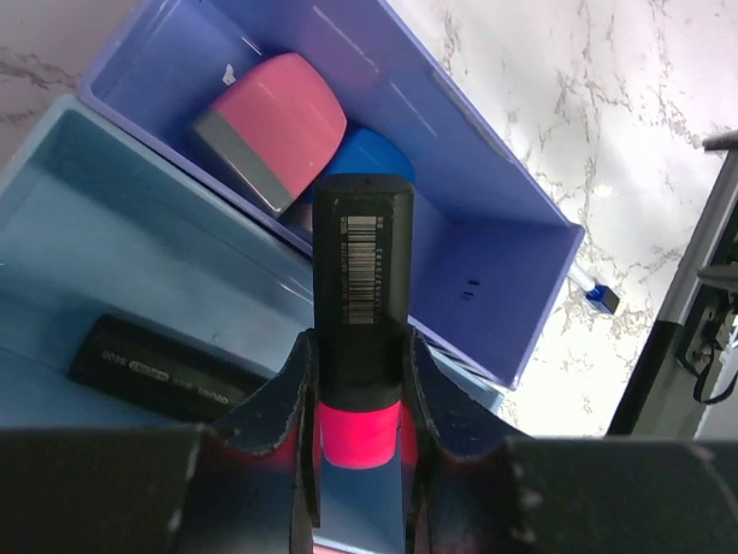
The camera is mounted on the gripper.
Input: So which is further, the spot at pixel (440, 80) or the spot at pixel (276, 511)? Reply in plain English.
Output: The spot at pixel (440, 80) is more distant.
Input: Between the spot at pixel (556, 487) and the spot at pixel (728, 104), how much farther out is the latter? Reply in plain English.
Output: By about 364 mm.
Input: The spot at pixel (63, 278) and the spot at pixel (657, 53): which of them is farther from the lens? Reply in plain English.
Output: I'd go with the spot at pixel (657, 53).
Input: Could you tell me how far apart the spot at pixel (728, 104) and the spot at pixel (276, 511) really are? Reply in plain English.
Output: Looks like 501 mm.
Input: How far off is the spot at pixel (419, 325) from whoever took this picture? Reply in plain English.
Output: Approximately 162 mm.
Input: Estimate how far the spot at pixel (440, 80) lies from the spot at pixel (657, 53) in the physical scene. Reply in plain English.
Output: Close to 279 mm.
